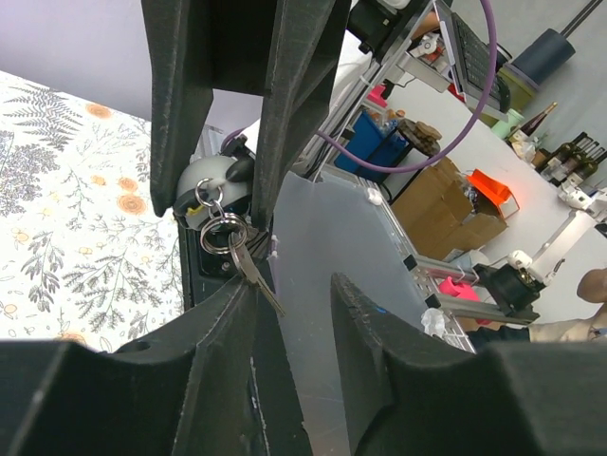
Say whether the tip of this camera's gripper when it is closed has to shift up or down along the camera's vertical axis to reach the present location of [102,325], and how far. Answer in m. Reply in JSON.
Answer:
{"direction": "down", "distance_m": 0.078}

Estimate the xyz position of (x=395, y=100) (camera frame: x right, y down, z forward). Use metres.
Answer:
(0.810, -1.072, 3.035)

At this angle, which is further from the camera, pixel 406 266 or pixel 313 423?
pixel 406 266

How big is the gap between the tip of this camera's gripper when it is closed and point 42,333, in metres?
0.315

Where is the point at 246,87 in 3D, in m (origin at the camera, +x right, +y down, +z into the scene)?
(-0.023, -0.065, 0.170)

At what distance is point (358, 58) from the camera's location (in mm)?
489

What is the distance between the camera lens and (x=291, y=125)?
14.2 cm

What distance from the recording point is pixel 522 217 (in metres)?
2.152

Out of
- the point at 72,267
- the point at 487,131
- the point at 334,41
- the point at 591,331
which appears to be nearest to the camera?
the point at 334,41

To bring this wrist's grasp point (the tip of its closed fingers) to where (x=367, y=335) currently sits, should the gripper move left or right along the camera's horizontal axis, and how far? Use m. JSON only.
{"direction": "right", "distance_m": 0.017}

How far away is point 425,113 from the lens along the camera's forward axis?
9.066ft

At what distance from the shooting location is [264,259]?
58.3 cm

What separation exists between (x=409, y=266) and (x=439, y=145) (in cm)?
204.5

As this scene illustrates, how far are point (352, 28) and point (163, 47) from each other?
0.430 metres

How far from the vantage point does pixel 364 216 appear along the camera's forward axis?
0.898m

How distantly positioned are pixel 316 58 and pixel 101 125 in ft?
1.841

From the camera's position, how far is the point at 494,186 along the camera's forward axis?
2128 millimetres

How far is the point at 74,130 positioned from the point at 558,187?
94.59 inches

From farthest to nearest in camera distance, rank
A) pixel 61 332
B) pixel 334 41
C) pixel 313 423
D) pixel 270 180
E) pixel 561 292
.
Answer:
pixel 561 292 > pixel 313 423 > pixel 61 332 > pixel 334 41 > pixel 270 180

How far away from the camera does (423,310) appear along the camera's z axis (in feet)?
2.452

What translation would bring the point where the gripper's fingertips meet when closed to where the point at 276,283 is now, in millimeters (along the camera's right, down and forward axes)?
(-28, 61, 417)

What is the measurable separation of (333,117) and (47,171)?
50.9 centimetres

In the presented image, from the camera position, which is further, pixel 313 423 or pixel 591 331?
pixel 591 331

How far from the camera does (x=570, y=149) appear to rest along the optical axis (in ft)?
6.998

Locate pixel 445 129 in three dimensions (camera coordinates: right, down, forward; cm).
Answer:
(104.5, -71.1, 259.3)

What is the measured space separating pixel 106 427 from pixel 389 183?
9.396 ft

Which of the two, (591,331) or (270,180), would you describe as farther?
(591,331)
